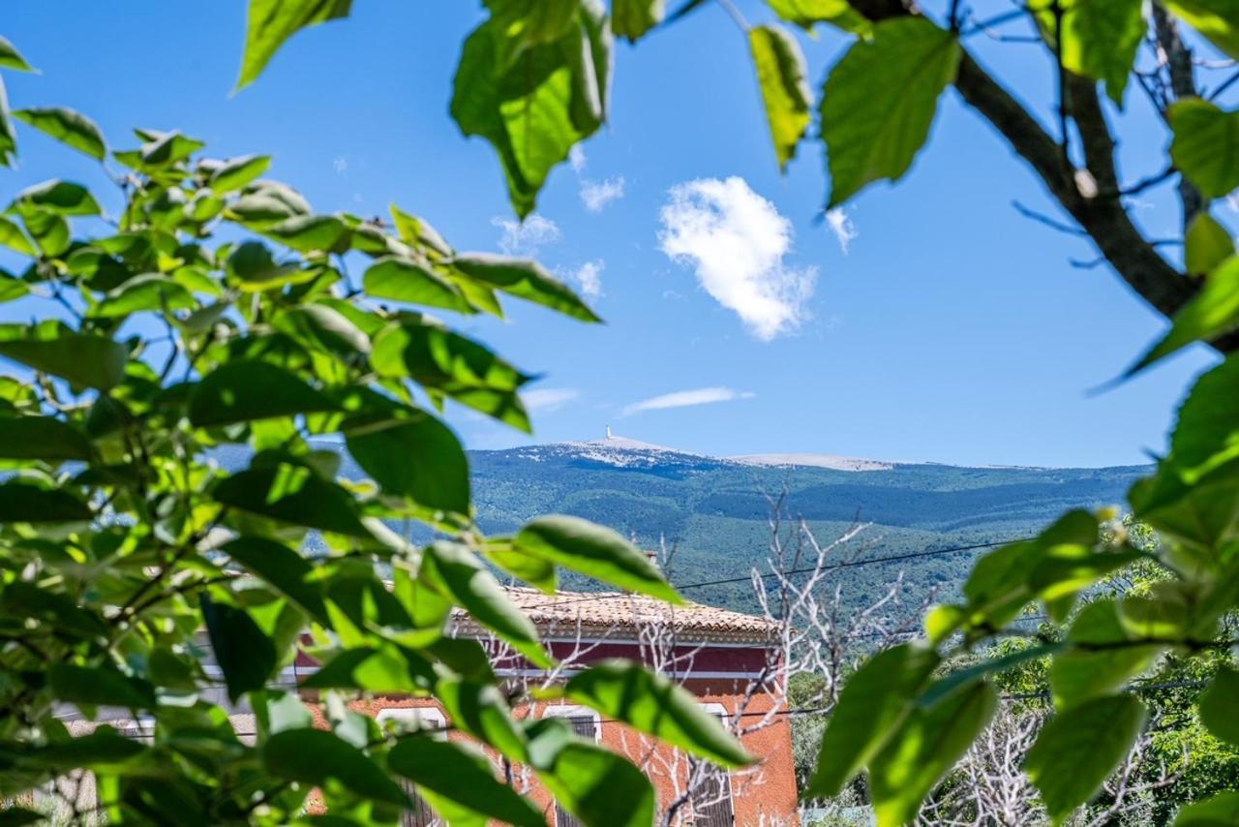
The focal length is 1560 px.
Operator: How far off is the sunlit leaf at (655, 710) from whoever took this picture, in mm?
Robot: I'd say 913 millimetres.
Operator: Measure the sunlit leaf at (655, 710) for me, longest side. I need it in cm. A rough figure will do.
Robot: 12 centimetres, roughly.
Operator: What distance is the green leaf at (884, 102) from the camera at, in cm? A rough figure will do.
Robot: Roughly 86 centimetres.
